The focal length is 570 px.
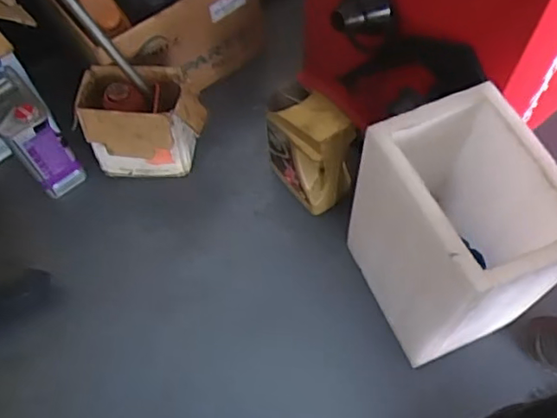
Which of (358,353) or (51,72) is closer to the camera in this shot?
(358,353)

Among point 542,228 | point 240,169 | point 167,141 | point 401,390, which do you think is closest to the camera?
point 542,228

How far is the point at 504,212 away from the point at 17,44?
0.969 m

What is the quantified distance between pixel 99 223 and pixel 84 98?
0.274m

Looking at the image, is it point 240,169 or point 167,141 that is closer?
point 167,141

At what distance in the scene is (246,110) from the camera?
139.0 centimetres

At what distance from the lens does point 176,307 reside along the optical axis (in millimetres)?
1161

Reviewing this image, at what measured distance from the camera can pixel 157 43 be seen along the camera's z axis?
47.41 inches

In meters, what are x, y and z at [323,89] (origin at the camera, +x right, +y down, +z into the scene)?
(0.098, -0.264, 1.261)

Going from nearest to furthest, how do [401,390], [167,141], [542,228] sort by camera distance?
[542,228] → [401,390] → [167,141]

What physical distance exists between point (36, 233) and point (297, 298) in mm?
548

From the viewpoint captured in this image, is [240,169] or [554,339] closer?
[554,339]

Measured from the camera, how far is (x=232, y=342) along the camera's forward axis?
112.5cm

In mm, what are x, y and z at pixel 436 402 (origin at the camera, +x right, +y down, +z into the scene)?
(284, 350, 1030)

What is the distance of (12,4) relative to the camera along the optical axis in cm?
112.2

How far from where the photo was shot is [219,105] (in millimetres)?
1391

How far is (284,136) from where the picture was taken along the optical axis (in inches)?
44.24

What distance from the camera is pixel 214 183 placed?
1335 millimetres

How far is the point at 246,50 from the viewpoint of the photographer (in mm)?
1409

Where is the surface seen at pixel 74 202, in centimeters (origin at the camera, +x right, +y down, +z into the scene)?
(-44.5, -1.4, 124.9)

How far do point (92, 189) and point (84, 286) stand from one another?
0.245 metres

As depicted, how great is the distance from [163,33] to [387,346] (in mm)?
779

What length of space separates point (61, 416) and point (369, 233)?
0.655 metres
